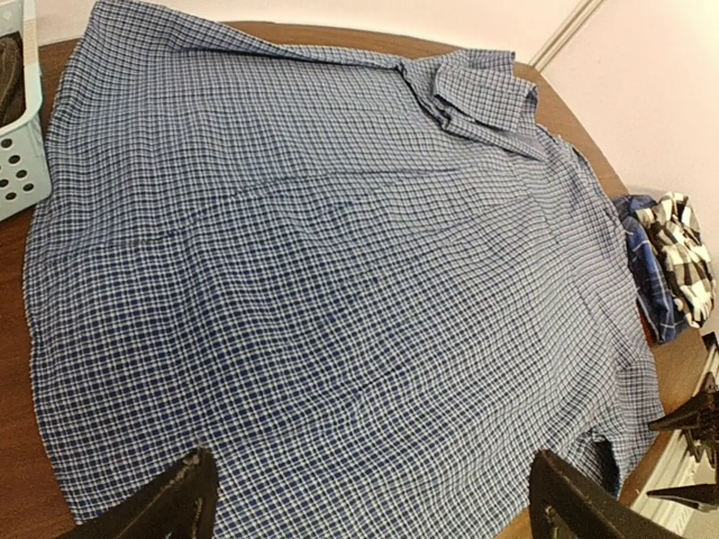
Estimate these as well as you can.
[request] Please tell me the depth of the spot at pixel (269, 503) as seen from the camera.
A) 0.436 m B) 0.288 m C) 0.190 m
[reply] C) 0.190 m
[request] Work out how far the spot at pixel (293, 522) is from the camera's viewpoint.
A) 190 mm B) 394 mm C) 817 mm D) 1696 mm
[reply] A) 190 mm
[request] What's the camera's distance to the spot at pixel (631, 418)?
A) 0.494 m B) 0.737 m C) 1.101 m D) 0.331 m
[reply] D) 0.331 m
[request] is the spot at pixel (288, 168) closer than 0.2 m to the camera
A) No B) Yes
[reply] A) No
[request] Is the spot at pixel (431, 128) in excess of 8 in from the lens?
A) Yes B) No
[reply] A) Yes
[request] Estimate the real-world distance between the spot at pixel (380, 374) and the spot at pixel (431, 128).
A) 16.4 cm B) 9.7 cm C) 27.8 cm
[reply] C) 27.8 cm
